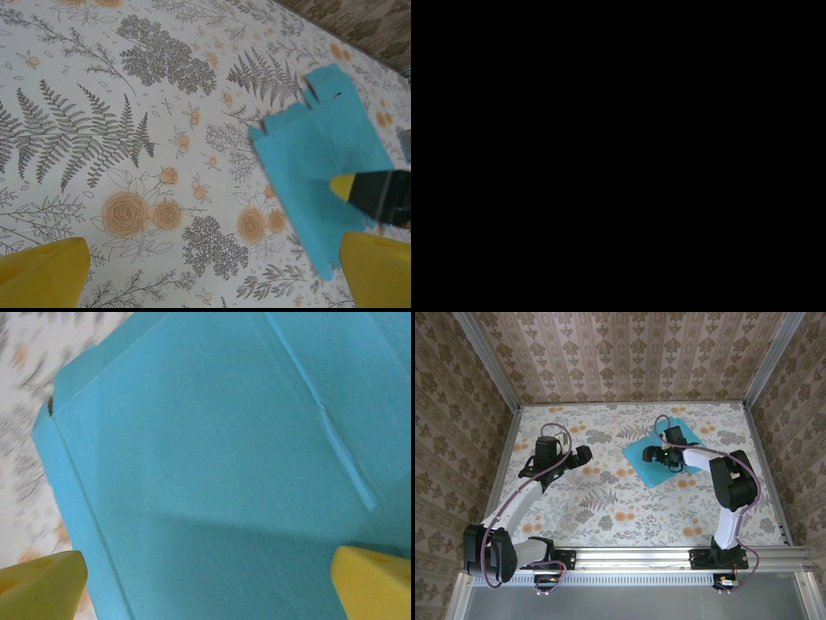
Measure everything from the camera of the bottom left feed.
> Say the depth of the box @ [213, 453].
115 millimetres.
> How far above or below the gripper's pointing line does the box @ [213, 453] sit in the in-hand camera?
Up by 28 millimetres.
